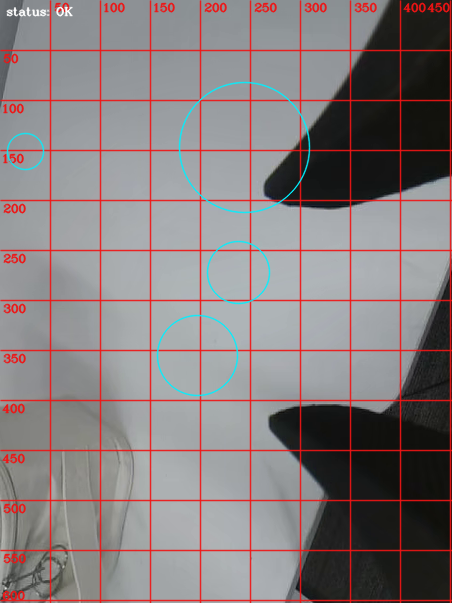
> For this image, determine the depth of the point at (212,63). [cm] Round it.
40
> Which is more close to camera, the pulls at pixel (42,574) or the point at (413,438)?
point at (413,438)
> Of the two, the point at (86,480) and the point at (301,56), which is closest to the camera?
point at (301,56)
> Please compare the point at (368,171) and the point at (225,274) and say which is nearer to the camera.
point at (368,171)
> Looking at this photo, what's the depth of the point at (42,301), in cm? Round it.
53
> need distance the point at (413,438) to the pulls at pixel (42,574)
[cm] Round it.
40
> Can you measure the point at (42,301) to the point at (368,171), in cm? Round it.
49
